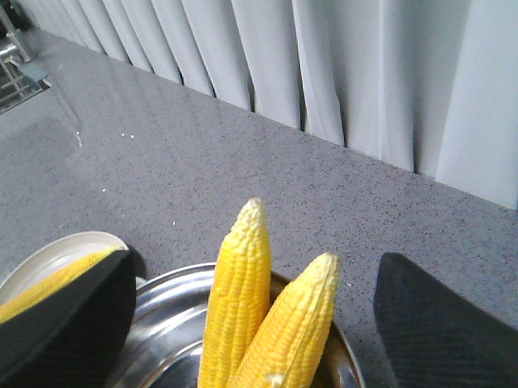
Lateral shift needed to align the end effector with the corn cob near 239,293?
1.2 centimeters to the left
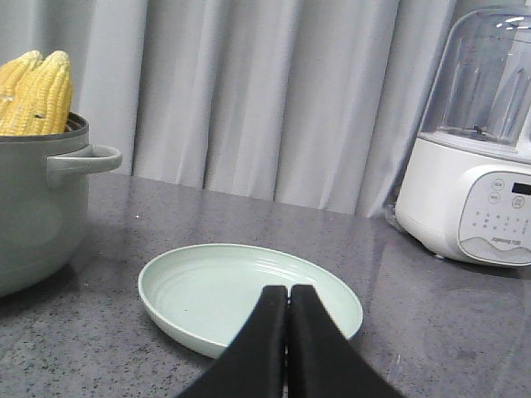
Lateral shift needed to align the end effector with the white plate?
8.3 centimeters to the left
